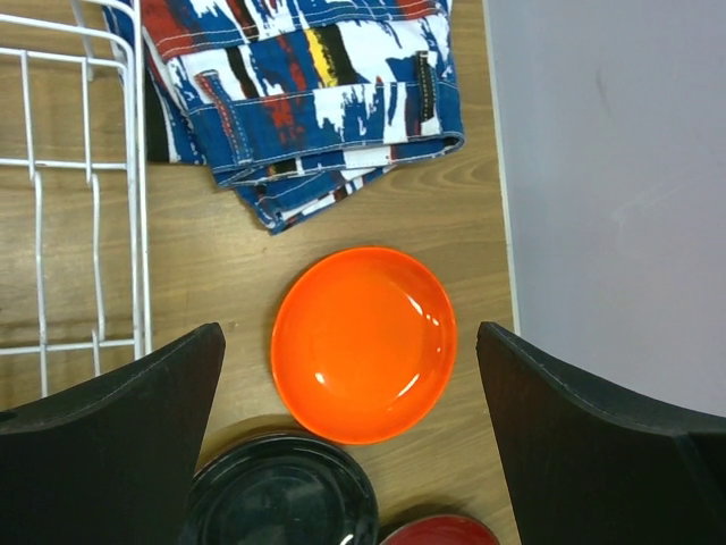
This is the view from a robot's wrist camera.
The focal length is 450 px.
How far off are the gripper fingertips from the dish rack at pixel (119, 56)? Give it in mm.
256 mm
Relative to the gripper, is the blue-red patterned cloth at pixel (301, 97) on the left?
yes
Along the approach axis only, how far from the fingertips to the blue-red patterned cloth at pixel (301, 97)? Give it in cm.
19.5 cm
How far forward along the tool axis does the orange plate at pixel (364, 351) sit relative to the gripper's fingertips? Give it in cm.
9.9 cm
